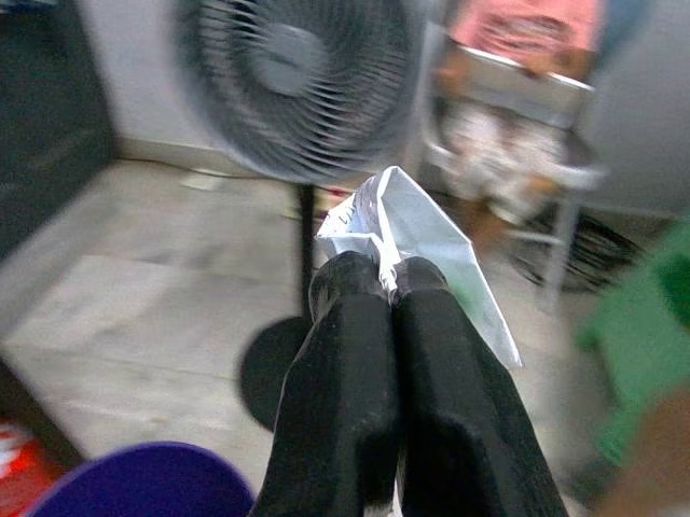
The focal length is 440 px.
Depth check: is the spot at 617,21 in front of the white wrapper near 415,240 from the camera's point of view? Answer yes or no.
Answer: No
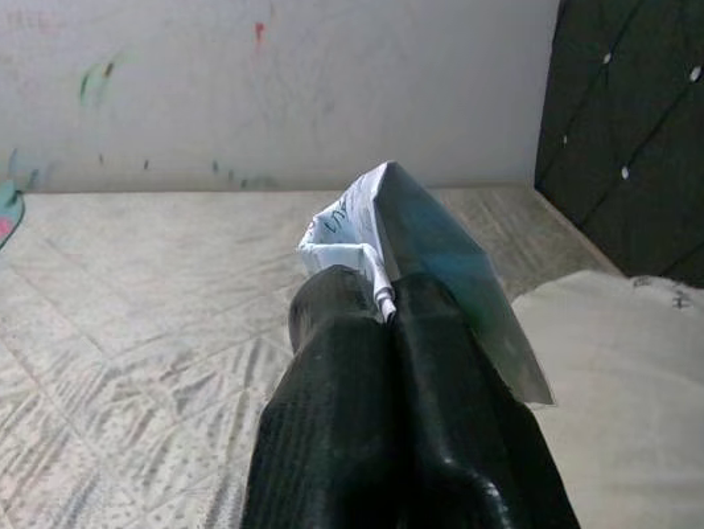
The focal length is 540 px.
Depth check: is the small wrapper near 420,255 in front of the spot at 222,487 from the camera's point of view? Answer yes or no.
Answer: Yes
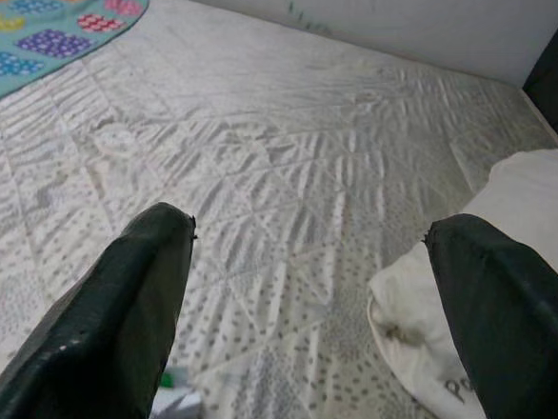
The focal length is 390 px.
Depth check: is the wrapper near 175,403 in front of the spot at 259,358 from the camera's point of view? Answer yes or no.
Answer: Yes
